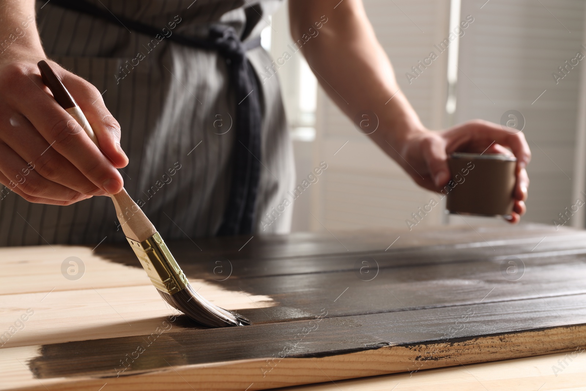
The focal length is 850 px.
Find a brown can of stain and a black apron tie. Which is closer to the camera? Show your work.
Brown can of stain: pixel (480, 184), depth ≈ 87.0 cm
Black apron tie: pixel (244, 133), depth ≈ 95.7 cm
Depths: 87.0 < 95.7
Closer: brown can of stain
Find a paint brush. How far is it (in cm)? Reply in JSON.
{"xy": [147, 236], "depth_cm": 60.6}
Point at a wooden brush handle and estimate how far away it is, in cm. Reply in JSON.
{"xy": [121, 199], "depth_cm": 60.6}
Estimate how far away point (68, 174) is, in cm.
60.4
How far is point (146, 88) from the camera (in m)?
0.898
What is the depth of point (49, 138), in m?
0.590
